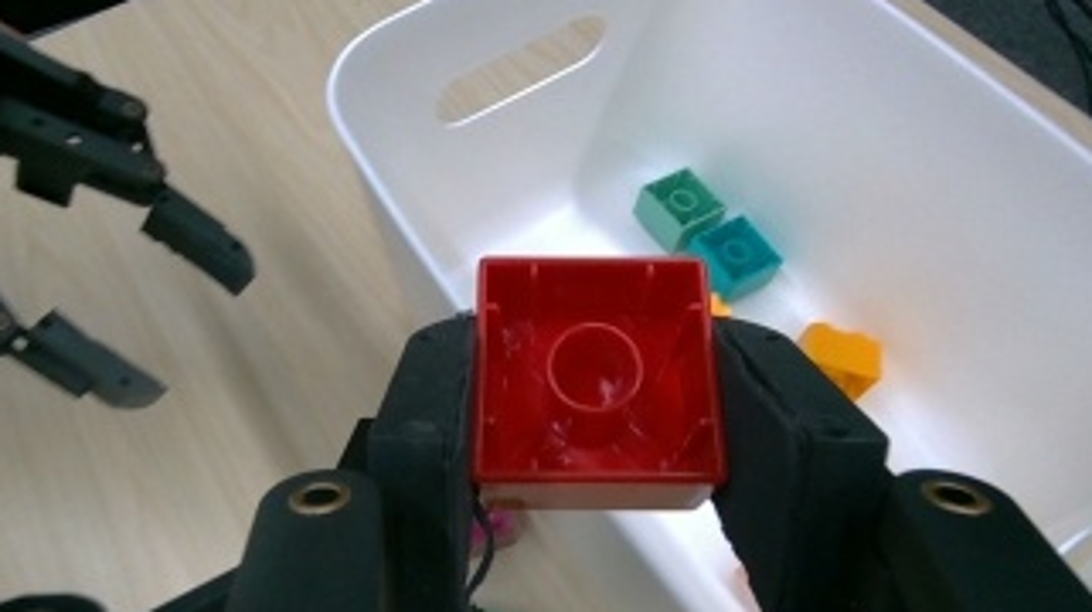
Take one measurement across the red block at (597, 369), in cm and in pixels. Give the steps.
Actual size ≈ 3.1 cm
Opposite edges: (597, 260), (597, 504)
Size in pixels = 504 - 260 = 244 px
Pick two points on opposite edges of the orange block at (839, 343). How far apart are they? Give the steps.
Actual size ≈ 3.6 cm
Opposite edges: (815, 320), (878, 382)
Size in pixels = √((878 - 815)² + (382 - 320)²) = 88 px
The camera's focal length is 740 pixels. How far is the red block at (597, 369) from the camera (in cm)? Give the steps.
Depth = focal length · actual size / size in pixels = 740 · 3.1 / 244 = 9.4 cm
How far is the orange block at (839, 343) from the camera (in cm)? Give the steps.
Depth = focal length · actual size / size in pixels = 740 · 3.6 / 88 = 30.3 cm
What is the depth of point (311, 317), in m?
0.365
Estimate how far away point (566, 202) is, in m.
0.383
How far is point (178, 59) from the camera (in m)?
0.449
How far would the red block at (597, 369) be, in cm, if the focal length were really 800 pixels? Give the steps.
Depth = focal length · actual size / size in pixels = 800 · 3.1 / 244 = 10.2 cm
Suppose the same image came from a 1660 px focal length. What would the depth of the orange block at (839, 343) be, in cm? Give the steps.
Depth = focal length · actual size / size in pixels = 1660 · 3.6 / 88 = 67.9 cm
